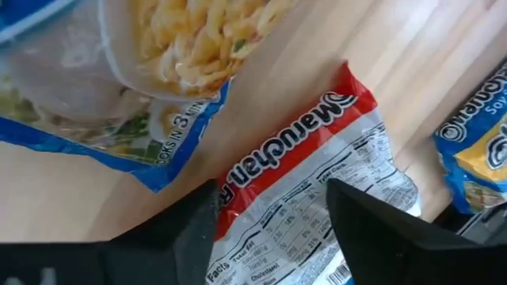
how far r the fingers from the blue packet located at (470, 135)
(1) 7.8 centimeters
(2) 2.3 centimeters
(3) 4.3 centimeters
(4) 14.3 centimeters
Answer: (4)
